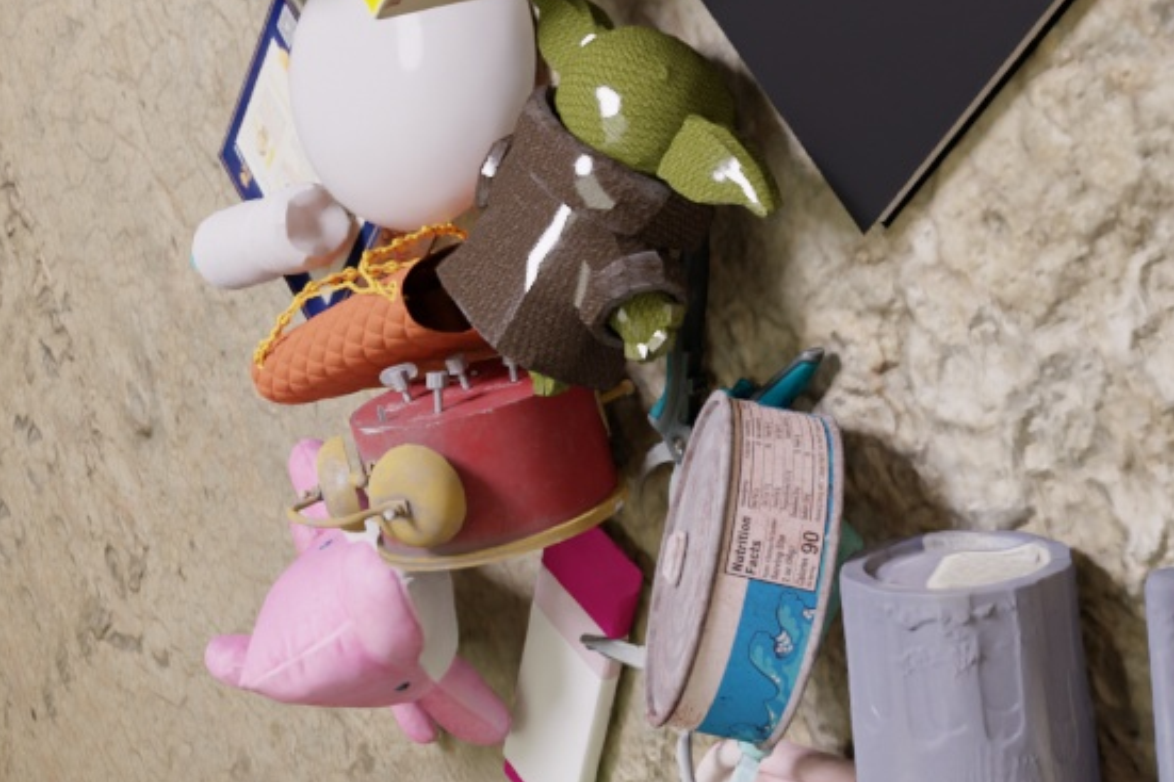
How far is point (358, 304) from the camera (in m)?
0.891
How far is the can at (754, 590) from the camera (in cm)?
74.3
